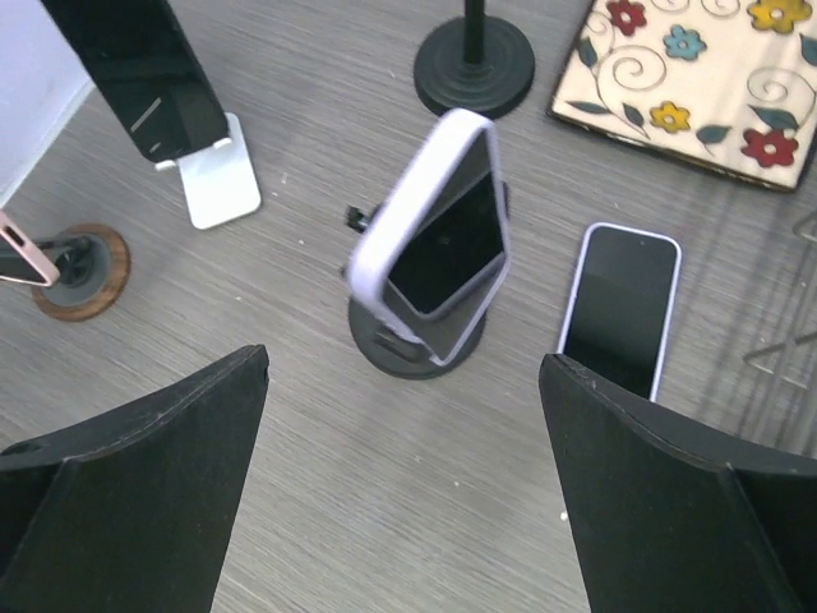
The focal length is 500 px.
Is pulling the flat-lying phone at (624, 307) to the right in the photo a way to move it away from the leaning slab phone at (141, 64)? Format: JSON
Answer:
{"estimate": "yes"}
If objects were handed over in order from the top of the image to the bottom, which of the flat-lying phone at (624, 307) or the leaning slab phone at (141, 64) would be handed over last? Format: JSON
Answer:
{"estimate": "the flat-lying phone"}
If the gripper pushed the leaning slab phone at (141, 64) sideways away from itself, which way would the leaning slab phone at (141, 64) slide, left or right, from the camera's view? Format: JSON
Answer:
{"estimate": "left"}
